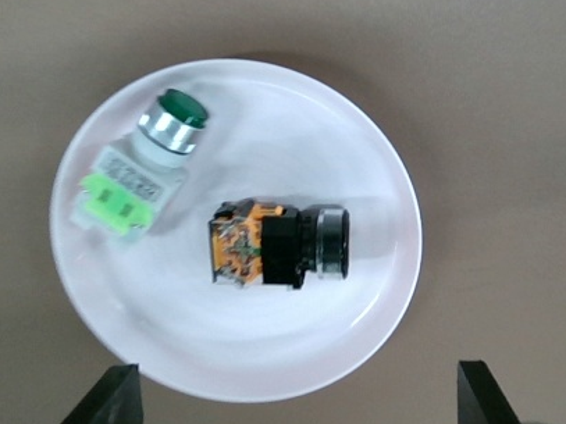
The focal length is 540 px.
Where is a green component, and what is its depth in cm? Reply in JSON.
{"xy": [116, 207], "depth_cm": 25.2}
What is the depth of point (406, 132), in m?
0.272
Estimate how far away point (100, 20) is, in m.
0.258
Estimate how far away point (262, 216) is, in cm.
26.4
